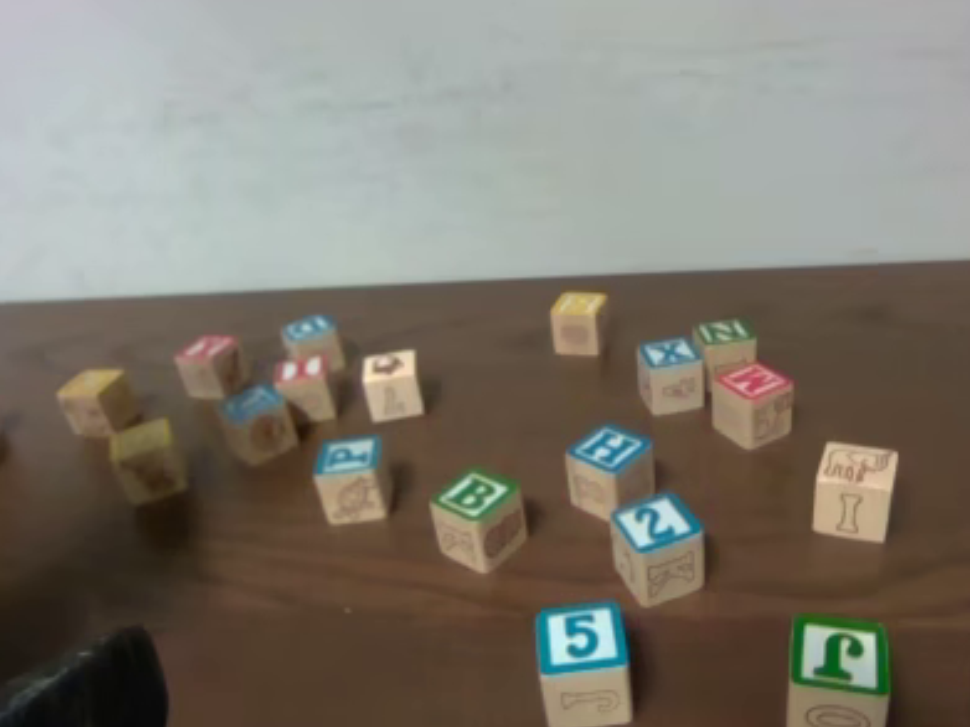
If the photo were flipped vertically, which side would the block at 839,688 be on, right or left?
Right
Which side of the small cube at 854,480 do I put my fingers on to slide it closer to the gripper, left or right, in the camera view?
Right
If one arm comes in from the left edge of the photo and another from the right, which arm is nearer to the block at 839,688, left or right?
Right
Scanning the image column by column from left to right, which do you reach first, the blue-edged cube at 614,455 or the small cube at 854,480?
The blue-edged cube
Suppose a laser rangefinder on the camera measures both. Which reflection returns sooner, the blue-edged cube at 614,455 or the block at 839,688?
The block
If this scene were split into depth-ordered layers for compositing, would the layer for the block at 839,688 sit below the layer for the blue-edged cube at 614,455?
No
